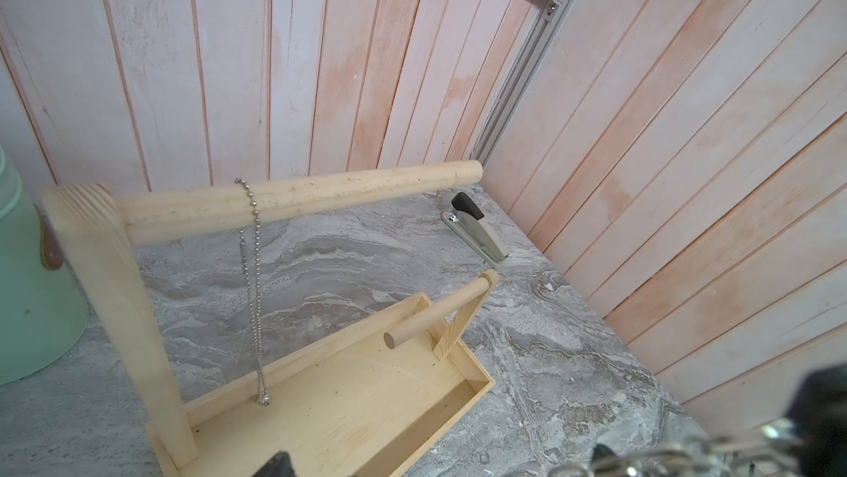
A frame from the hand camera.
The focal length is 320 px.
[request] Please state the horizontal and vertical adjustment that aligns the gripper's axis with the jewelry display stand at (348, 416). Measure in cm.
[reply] Left 9.7 cm; down 18.6 cm.
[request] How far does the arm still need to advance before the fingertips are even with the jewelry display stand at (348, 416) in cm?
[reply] 17.8 cm.
